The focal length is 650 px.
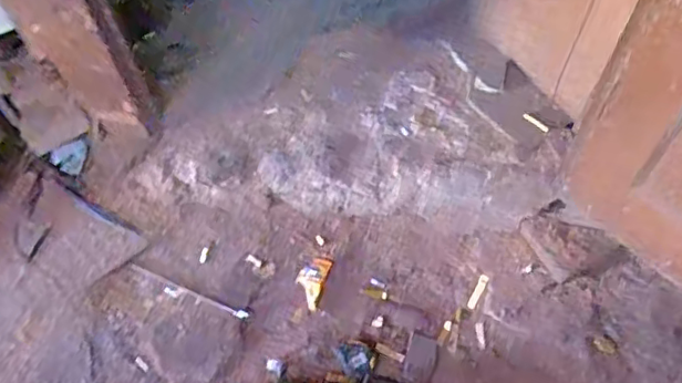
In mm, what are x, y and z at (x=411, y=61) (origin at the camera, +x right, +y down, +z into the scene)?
(148, -275, 1370)

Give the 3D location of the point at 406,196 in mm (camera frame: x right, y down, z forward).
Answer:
(132, 10, 1302)

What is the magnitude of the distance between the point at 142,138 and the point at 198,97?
0.453 ft

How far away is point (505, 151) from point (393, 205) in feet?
0.80

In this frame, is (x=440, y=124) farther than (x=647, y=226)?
Yes

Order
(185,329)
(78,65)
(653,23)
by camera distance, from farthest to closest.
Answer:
(185,329)
(78,65)
(653,23)

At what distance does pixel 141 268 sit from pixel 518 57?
0.87 m

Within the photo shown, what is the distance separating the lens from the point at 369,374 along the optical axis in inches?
50.07

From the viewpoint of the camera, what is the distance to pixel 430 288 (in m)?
1.33

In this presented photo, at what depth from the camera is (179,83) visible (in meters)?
1.24

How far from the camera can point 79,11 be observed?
3.266 feet

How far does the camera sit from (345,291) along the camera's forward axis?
1.33m

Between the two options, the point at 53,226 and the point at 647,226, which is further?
the point at 53,226

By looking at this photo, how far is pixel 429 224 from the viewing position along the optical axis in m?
1.32

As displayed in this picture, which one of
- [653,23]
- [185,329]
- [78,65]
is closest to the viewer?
[653,23]

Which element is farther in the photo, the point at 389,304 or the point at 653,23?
the point at 389,304

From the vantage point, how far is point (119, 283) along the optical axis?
128.1 centimetres

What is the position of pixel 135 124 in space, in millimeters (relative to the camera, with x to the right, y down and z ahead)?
(-386, -126, 1219)

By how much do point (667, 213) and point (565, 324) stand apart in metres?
0.33

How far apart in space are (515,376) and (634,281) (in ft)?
0.99

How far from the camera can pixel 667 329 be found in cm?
125.5

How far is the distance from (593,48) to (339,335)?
0.74m

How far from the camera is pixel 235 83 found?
1.31m
